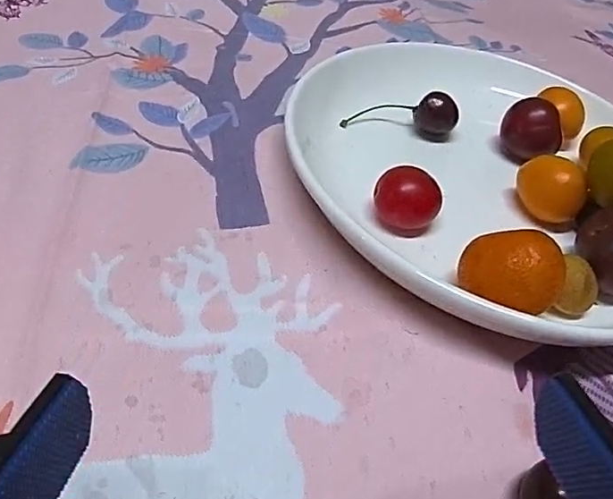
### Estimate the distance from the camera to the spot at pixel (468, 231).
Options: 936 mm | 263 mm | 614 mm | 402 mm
263 mm

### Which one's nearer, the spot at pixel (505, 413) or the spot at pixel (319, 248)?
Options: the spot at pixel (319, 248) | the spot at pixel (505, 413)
the spot at pixel (505, 413)

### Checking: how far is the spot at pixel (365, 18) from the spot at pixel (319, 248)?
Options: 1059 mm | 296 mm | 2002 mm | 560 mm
296 mm

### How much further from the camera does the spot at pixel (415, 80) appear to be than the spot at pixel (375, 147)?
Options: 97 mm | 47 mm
47 mm

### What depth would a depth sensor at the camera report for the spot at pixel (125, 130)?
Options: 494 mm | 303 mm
303 mm

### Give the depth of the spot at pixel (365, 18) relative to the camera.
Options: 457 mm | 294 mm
457 mm

